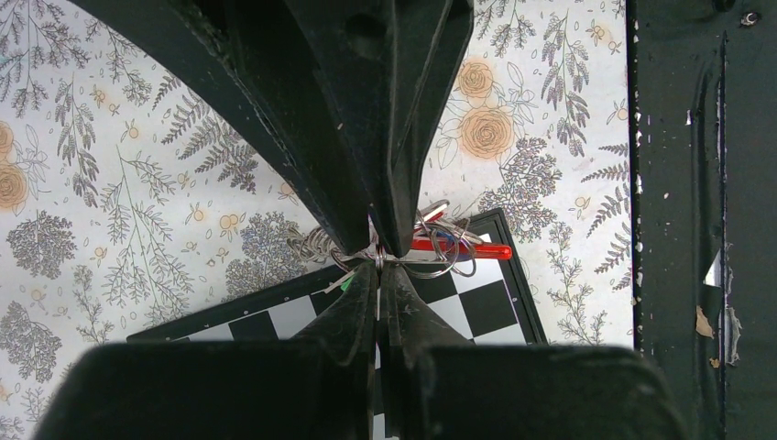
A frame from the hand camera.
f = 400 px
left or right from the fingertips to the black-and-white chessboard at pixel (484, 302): Right
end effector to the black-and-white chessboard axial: 6.3 cm
